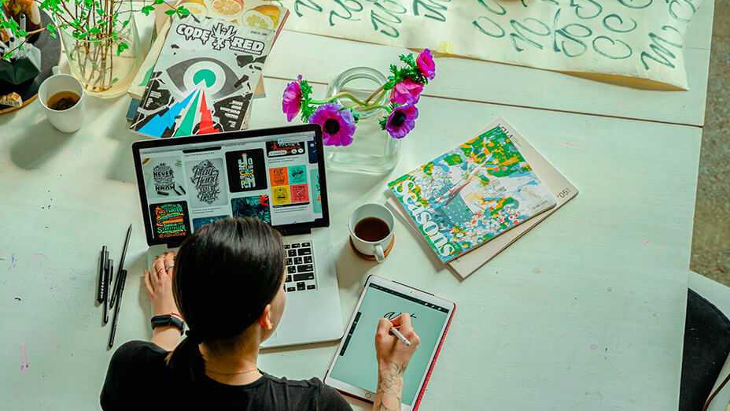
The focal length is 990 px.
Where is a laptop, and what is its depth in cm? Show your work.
Position in the image: (258, 194)
Endpoints: (156, 139), (343, 328)
Apparent span = sqrt((343 - 156)^2 + (328 - 139)^2) = 266 px
True span ≈ 50.6 cm
Depth = focal length * true span / apparent span = 990 * 50.6 / 266 = 188.3 cm
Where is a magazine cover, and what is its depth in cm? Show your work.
Position in the image: (473, 193)
Endpoints: (410, 216), (532, 171)
Apparent span = sqrt((532 - 410)^2 + (216 - 171)^2) = 130 px
True span ≈ 25.8 cm
Depth = focal length * true span / apparent span = 990 * 25.8 / 130 = 196.5 cm
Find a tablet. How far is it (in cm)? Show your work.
Position in the image: (363, 340)
Endpoints: (348, 393), (428, 292)
Apparent span = sqrt((428 - 348)^2 + (393 - 292)^2) = 129 px
True span ≈ 23.9 cm
Depth = focal length * true span / apparent span = 990 * 23.9 / 129 = 183.4 cm
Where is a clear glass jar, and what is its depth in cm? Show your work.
Position in the image: (366, 128)
Endpoints: (356, 67), (368, 172)
Apparent span = sqrt((368 - 356)^2 + (172 - 67)^2) = 106 px
True span ≈ 21.2 cm
Depth = focal length * true span / apparent span = 990 * 21.2 / 106 = 198.0 cm
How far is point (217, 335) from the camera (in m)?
1.58
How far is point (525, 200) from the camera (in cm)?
194.3
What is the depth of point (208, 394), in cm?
159.0
